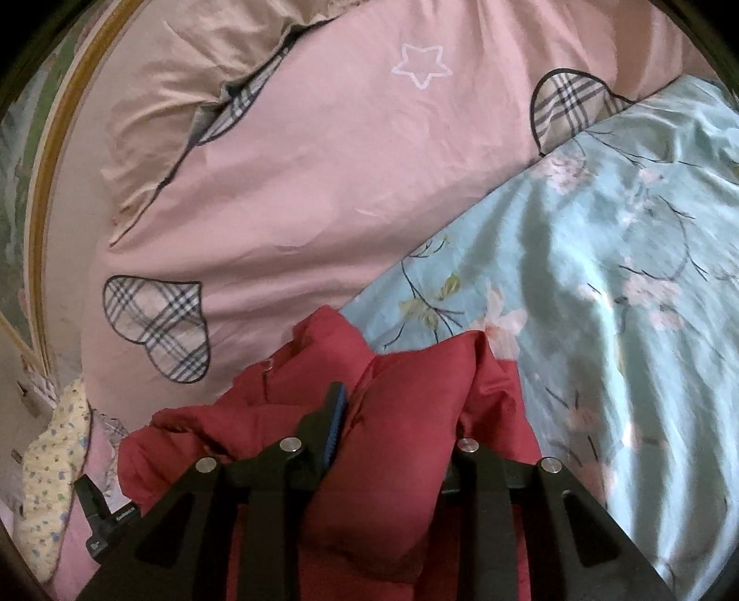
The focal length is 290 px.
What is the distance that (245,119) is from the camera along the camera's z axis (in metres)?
0.209

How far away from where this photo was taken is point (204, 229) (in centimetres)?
25.0

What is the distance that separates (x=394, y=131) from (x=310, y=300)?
203 mm

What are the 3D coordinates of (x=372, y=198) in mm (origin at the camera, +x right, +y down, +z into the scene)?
(-3, -109, 248)

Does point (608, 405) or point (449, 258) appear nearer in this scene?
point (608, 405)

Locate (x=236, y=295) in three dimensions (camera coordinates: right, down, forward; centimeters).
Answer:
(-15.7, -2.4, 29.7)

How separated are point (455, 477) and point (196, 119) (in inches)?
14.67

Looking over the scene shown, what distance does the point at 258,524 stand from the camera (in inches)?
1.91

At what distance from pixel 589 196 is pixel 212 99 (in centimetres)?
38.0

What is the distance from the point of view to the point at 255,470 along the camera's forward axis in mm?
67

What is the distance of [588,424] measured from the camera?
0.126 m

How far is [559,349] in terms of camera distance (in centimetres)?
16.5

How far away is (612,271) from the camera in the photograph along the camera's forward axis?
0.511 feet

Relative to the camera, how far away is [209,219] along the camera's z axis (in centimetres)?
24.7

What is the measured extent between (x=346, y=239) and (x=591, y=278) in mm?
217

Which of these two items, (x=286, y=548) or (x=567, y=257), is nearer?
(x=286, y=548)

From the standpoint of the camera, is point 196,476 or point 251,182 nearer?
point 196,476

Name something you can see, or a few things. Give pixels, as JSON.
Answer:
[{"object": "yellow patterned cloth", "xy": [51, 467]}]
